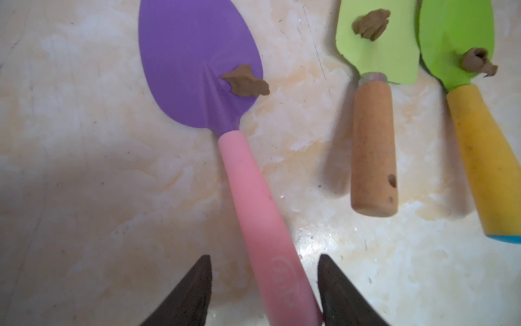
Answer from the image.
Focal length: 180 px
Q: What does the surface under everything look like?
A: It is pale and glossy with blotchy, marble-like tan markings.
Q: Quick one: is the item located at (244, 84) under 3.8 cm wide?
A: yep
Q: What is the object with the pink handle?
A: It looks like a spatula or small trowel with a broad purple blade.
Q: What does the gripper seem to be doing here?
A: Reaching for or gripping a handled tool
